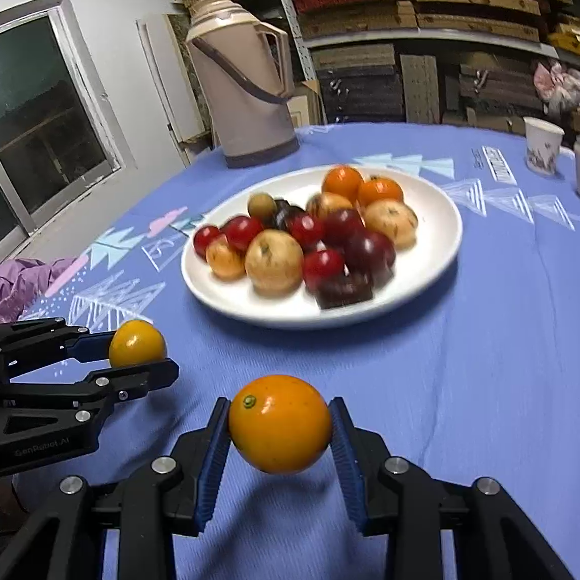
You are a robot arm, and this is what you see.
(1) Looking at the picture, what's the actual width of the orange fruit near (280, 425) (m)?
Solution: I'd estimate 0.036 m.
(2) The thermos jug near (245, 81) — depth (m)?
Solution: The thermos jug near (245, 81) sits about 0.409 m away.
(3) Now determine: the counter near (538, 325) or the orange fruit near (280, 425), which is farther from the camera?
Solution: The counter lies farther out.
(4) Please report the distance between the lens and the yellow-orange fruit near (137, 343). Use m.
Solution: 0.166 m.
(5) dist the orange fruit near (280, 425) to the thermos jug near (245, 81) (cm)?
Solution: Close to 55.4 cm.
